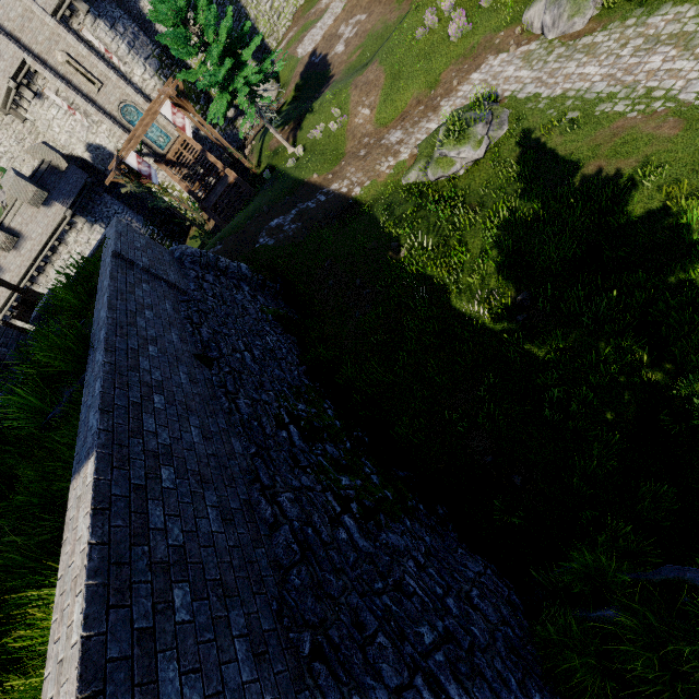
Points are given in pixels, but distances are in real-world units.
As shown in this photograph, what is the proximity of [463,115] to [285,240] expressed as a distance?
9158 millimetres

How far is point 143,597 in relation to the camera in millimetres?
3092

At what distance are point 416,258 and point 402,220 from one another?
2967 millimetres

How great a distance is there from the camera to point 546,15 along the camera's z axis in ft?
44.9

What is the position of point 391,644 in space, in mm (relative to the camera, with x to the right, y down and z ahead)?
(529, 3718, 4398)

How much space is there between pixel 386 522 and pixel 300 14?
49587mm

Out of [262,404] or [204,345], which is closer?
[262,404]

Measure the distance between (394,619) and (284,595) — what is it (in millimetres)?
1684

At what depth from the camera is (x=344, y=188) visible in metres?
18.0

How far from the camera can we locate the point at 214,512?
4422 mm

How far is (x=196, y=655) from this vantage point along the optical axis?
9.89 ft

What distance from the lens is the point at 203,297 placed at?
10.5 m

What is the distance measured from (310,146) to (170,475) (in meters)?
23.2

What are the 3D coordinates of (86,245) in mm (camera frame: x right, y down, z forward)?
(-20903, -8300, 27812)

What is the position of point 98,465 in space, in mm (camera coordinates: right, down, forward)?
(-2744, 1273, 3826)

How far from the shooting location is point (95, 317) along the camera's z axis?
6.85 metres

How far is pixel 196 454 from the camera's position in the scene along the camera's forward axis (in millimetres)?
5043

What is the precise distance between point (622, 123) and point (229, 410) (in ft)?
44.6

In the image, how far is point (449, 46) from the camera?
1781 cm

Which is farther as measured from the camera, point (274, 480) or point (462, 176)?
point (462, 176)

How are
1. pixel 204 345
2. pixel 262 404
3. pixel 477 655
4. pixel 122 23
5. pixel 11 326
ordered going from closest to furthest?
pixel 477 655 < pixel 262 404 < pixel 204 345 < pixel 11 326 < pixel 122 23

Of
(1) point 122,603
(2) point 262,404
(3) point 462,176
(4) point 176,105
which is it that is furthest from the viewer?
(4) point 176,105
